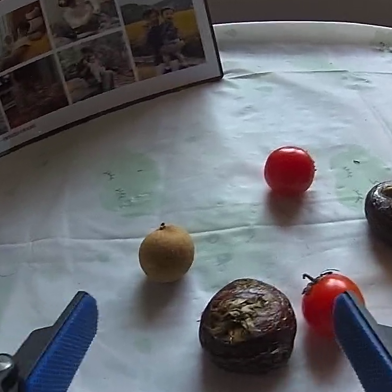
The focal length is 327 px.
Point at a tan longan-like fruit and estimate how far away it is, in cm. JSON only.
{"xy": [166, 252], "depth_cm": 14.6}
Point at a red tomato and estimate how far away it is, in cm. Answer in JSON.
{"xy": [324, 300], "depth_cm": 12.1}
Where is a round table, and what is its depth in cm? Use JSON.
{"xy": [323, 81], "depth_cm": 28.0}
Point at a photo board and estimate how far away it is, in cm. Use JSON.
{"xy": [67, 56], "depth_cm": 24.8}
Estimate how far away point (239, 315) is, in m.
0.117
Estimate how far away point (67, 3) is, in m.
0.226
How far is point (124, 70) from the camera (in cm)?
27.2
